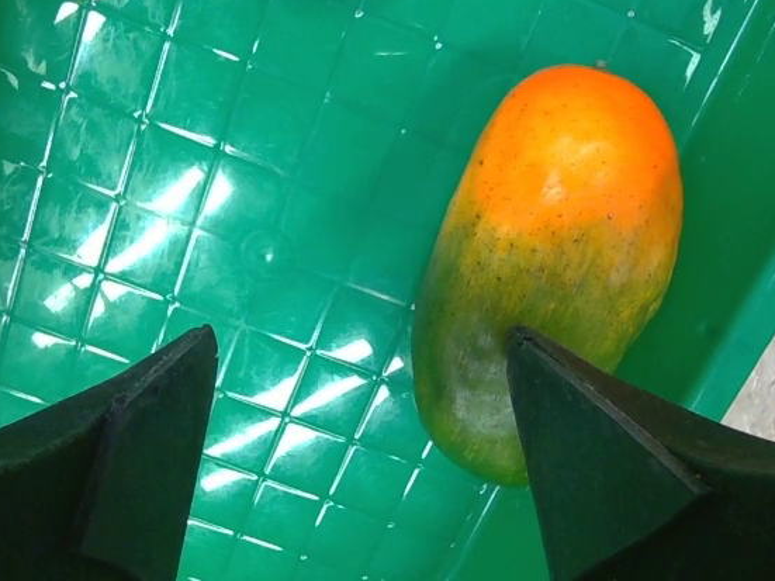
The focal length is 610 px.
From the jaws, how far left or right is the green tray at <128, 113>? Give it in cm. Left by 7.3 cm.
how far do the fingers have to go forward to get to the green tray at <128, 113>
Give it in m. Roughly 0.079 m.
